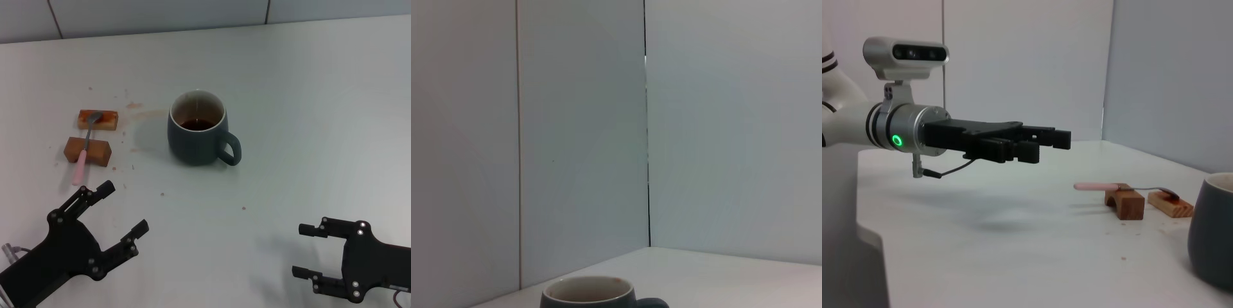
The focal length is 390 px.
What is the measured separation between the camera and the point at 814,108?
0.739m

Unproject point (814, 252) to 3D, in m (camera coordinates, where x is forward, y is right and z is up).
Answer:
(0.743, 0.380, -0.183)

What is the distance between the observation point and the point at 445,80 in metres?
0.527

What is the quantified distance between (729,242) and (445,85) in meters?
0.628

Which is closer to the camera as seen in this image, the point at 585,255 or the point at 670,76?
the point at 585,255

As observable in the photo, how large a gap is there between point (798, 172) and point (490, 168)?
56.4 centimetres

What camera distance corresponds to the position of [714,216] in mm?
852

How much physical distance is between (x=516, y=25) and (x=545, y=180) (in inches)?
10.07

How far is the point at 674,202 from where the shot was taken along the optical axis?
907 mm

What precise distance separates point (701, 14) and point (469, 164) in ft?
1.951

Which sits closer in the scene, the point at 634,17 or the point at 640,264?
the point at 640,264

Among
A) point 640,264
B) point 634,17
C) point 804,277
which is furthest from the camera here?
point 634,17

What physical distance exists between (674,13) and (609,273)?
588mm

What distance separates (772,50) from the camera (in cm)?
77.7

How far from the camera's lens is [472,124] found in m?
0.560

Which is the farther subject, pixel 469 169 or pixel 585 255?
pixel 585 255

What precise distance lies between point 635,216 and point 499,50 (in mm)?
481

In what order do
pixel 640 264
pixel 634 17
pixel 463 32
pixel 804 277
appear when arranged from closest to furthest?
pixel 463 32, pixel 804 277, pixel 640 264, pixel 634 17

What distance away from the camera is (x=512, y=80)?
616mm

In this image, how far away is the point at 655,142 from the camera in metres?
0.933

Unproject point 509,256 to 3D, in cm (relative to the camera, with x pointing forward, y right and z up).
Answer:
(61.2, -15.9, -15.7)

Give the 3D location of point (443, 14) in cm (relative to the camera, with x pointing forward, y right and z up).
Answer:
(52.4, -22.4, 18.7)

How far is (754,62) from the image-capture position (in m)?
0.798
